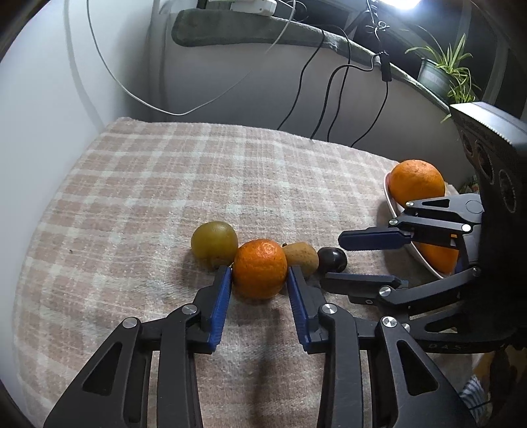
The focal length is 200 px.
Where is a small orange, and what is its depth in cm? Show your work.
Location: (260, 262)
Edges: (259, 239), (259, 299)
Size in pixels = 299 - 239 = 60 px
Real size ≈ 3.6 cm
Depth = focal length × real size / size in pixels = 200 × 3.6 / 60 = 12.0 cm
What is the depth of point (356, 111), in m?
0.387
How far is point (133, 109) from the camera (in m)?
0.292
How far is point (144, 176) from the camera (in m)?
0.178
